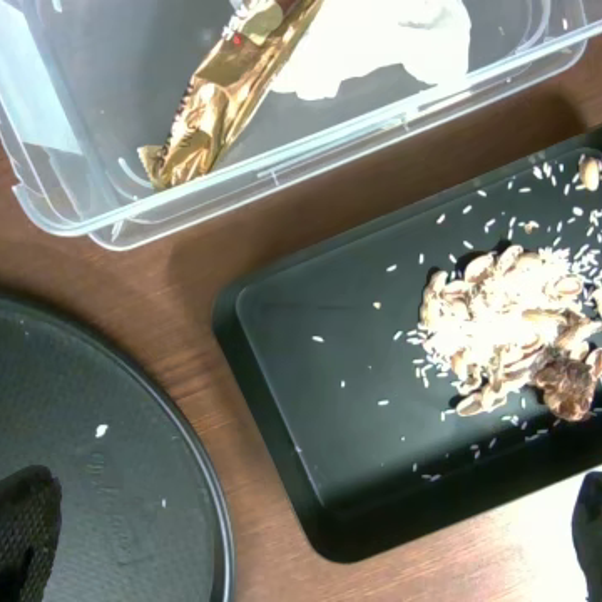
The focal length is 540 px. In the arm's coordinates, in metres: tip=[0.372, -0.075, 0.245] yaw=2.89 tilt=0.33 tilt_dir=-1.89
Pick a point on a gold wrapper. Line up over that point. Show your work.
Gold wrapper: pixel (234, 76)
Where the gripper would land: (306, 313)
Gap right in the image ≈ -0.038 m
Gap up in the image ≈ 0.132 m
Image right, in the arm's axes = (cos(yaw), sin(yaw)) = (cos(2.89), sin(2.89)) = (-0.969, 0.249)
Image up, in the arm's axes = (-sin(yaw), cos(yaw)) = (-0.249, -0.969)
Move = gap right · image right + gap up · image up = -0.038 · (-0.969, 0.249) + 0.132 · (-0.249, -0.969) = (0.004, -0.137) m
New position = tip + move = (0.372, -0.075) + (0.004, -0.137) = (0.376, -0.212) m
Distance to move = √(0.004² + (-0.137)²) = 0.137 m
Already lined up (within 0.02 m)? 0.137 ≥ 0.02, so no
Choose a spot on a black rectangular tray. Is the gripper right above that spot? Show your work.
Black rectangular tray: pixel (393, 469)
Where the gripper would land: (306, 313)
Gap right in the image ≈ 0.058 m
Gap up in the image ≈ -0.103 m
Image right, in the arm's axes = (cos(yaw), sin(yaw)) = (cos(2.89), sin(2.89)) = (-0.969, 0.249)
Image up, in the arm's axes = (-sin(yaw), cos(yaw)) = (-0.249, -0.969)
Move = gap right · image right + gap up · image up = 0.058 · (-0.969, 0.249) + (-0.103) · (-0.249, -0.969) = (-0.031, 0.114) m
New position = tip + move = (0.372, -0.075) + (-0.031, 0.114) = (0.341, 0.039) m
Distance to move = √((-0.031)² + 0.114²) = 0.118 m
Lined up (within 0.02 m)? 0.118 ≥ 0.02, so no
